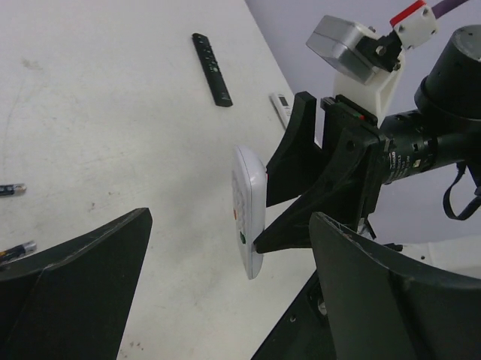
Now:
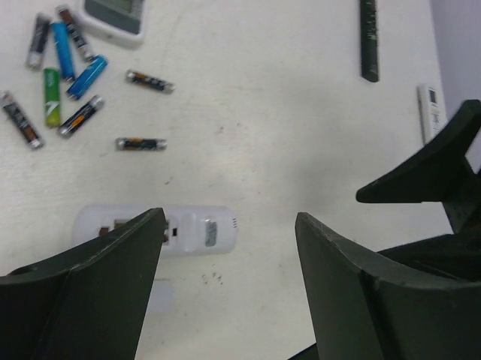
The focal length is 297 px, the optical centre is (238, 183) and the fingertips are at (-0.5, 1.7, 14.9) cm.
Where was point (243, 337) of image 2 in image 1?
out of view
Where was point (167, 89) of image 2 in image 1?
[19, 190]
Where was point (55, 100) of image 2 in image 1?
out of view
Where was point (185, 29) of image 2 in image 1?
[19, 124]
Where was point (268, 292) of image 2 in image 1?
[192, 332]
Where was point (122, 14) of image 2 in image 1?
out of view
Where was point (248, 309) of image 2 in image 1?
[178, 358]
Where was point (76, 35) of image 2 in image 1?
out of view
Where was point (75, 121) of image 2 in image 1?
out of view
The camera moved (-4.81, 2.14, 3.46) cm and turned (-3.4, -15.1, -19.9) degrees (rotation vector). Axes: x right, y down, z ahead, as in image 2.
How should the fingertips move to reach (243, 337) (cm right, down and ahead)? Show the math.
Same point in image 1: out of view, so can't triangulate
Depth ≈ 30.4 cm
Right of the camera ≈ 0.5 cm
Down from the camera ≈ 16.0 cm
From the fingertips = (right, down, depth) - fingertips = (0.5, 16.0, 30.4) - (-0.5, 1.7, 14.9) = (1.0, 14.3, 15.5) cm
Is that point where the fingertips would close? no
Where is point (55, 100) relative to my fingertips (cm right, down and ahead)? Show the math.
Same point in image 1: out of view, so can't triangulate
Depth ≈ 21.8 cm
Right of the camera ≈ -13.7 cm
Down from the camera ≈ -6.2 cm
From the fingertips = (right, down, depth) - fingertips = (-13.7, -6.2, 21.8) - (-0.5, 1.7, 14.9) = (-13.2, -7.9, 6.9) cm
Is that point where the fingertips would close? no
